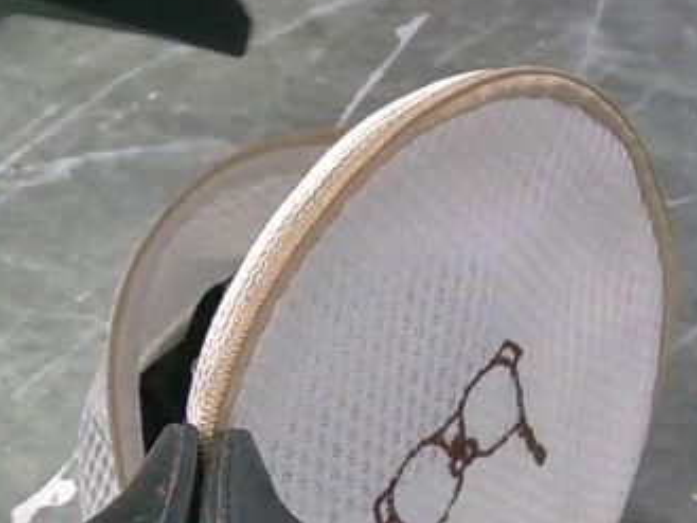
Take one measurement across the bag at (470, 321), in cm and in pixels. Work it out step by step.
True size ≈ 14.4 cm
Endpoints: (124, 281), (666, 345)
Size in pixels = √((666 − 124)² + (345 − 281)²) = 546 px
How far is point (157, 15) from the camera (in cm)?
25.6
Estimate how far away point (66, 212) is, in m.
0.45
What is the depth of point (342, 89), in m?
0.46
